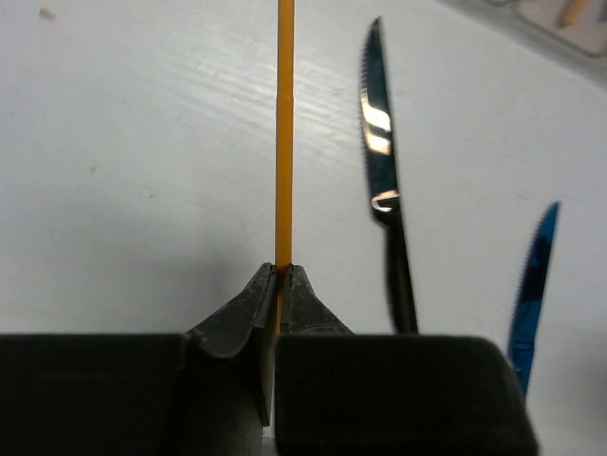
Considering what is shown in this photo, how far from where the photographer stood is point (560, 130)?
0.252 meters

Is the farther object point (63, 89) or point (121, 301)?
point (121, 301)

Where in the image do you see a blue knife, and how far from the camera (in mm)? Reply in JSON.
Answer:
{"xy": [531, 285], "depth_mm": 268}

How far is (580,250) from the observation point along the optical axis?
0.889 ft

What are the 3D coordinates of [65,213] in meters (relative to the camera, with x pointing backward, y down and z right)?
(-0.208, -0.010, -0.130)

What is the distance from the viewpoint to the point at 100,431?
2.9 centimetres

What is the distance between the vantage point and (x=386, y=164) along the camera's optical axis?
23.3 centimetres

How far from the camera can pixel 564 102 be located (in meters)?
0.250

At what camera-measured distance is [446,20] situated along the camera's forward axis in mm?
227

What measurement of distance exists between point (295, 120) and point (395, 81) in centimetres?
6.7

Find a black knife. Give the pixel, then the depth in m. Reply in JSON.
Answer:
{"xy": [384, 190], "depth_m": 0.236}

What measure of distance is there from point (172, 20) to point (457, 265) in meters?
0.232

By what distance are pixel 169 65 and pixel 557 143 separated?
0.842ft

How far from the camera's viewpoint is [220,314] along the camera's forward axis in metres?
0.092

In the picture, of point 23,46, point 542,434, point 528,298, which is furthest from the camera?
point 542,434

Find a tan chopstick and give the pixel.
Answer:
(284, 142)

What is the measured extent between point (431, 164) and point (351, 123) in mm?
59

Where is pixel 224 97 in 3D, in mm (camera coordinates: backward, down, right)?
(-212, -77, -41)

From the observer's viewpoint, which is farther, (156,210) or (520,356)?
(520,356)

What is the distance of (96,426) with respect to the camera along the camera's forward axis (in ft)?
0.096
